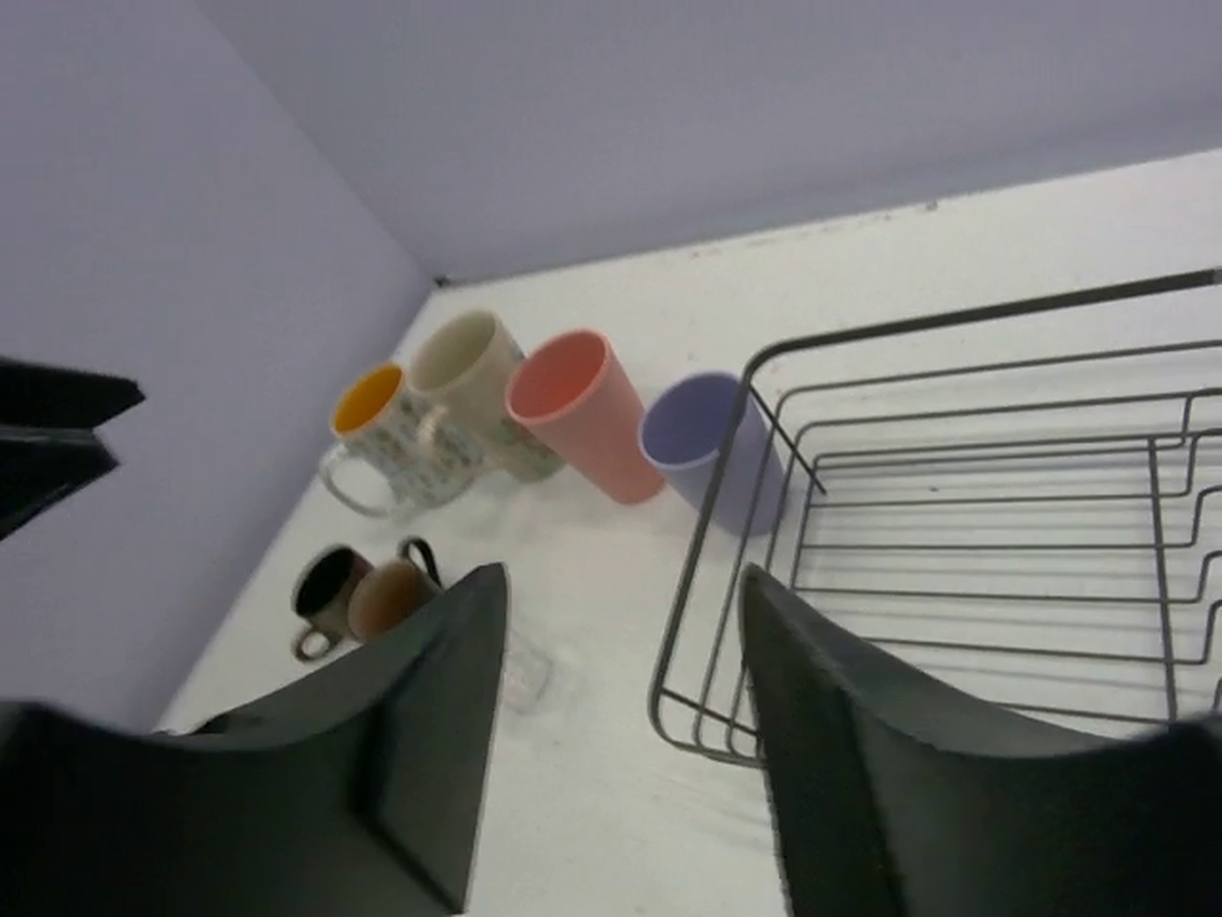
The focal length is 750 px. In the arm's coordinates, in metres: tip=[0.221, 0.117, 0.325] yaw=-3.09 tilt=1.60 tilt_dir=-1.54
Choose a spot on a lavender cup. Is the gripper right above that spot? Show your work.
Lavender cup: pixel (680, 434)
Spot straight below the gripper: (943, 893)
Gap right in the image: about -0.085 m
Gap up in the image: about 0.277 m
Image right, in the arm's axes = (cos(yaw), sin(yaw)) = (cos(-3.09), sin(-3.09)) = (-0.999, -0.052)
Image up, in the arm's axes = (-sin(yaw), cos(yaw)) = (0.052, -0.999)
Move = gap right * image right + gap up * image up = -0.085 * (-0.999, -0.052) + 0.277 * (0.052, -0.999) = (0.099, -0.272) m
New position = tip + move = (0.221, 0.117) + (0.099, -0.272) = (0.320, -0.155) m
Length of the move = sqrt(0.099^2 + (-0.272)^2) = 0.289 m
Lined up (within 0.02 m)? 0.289 >= 0.02, so no
